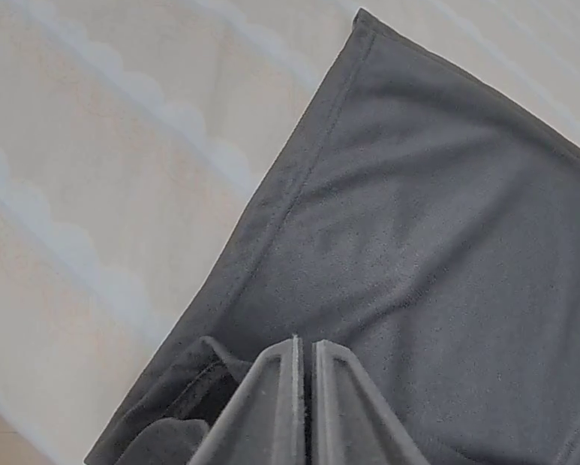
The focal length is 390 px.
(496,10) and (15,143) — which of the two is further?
(496,10)

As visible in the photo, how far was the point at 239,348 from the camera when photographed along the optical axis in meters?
0.158

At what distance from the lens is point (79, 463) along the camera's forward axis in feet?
0.472

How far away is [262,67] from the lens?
8.13 inches

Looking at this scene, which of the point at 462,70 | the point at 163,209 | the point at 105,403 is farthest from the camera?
the point at 462,70

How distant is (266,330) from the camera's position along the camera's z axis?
0.163 metres

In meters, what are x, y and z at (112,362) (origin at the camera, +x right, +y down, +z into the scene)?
(-0.070, 0.053, 0.149)

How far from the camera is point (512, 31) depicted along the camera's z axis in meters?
0.304

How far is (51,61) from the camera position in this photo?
0.171m

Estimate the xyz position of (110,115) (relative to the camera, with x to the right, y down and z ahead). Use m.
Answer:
(-0.088, -0.054, 0.174)

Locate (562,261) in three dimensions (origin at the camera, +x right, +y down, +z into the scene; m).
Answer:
(0.176, 0.025, 0.224)

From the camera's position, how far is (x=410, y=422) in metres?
0.166

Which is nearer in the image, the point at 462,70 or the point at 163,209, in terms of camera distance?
the point at 163,209

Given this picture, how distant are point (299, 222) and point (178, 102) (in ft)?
0.282

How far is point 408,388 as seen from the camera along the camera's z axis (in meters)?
0.171

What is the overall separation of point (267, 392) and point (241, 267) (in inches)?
3.58

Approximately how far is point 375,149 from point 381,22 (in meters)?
0.106

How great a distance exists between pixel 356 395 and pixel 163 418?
9.4 centimetres

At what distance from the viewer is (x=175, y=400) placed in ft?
0.475

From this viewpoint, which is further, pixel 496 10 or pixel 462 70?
pixel 496 10

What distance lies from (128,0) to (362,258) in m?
0.199

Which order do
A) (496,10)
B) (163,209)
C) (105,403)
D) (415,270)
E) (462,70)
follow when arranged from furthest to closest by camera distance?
(496,10)
(462,70)
(415,270)
(163,209)
(105,403)

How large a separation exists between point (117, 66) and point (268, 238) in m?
0.119
